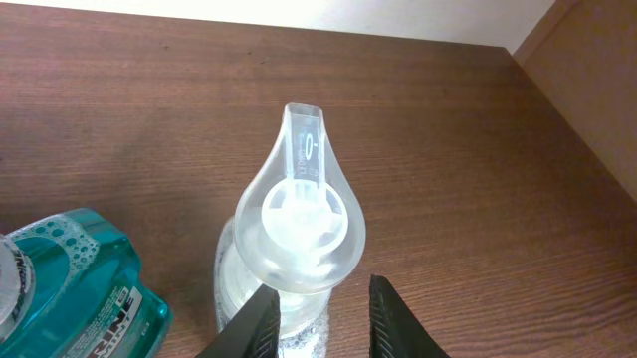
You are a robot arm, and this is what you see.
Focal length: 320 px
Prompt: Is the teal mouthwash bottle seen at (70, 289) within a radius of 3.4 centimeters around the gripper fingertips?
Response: No.

